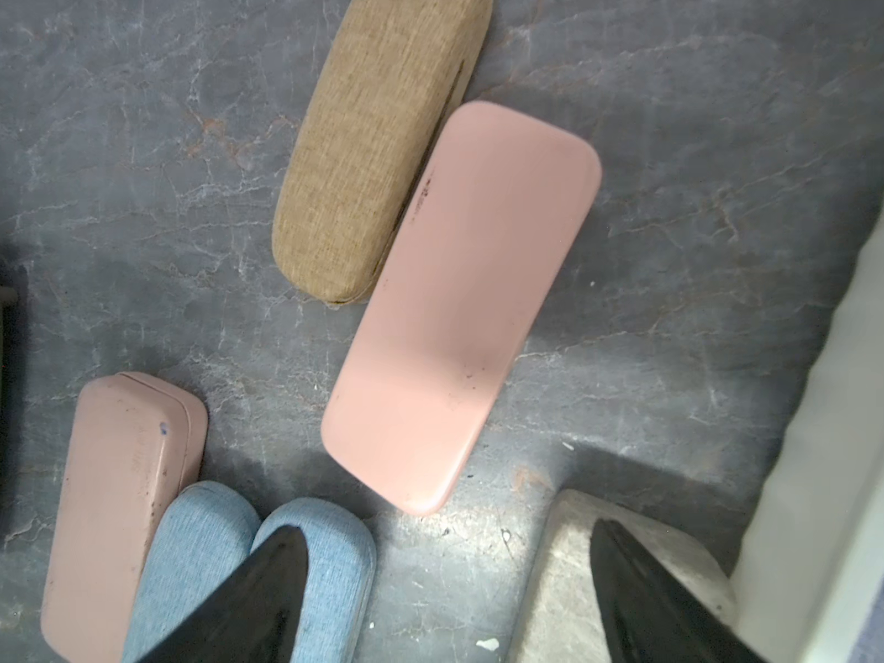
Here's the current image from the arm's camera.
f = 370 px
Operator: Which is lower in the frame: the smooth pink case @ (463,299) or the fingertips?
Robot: In the frame, the fingertips appear lower than the smooth pink case @ (463,299).
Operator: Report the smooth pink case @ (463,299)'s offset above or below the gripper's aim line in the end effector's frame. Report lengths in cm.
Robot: You'd move 3.0cm up.
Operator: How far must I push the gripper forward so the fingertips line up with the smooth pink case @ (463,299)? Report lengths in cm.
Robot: Something like 8.0cm.
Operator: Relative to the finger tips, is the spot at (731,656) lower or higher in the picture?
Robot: In the picture, the spot at (731,656) appears lower than the finger tips.
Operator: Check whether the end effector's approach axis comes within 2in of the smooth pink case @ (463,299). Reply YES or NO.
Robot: YES
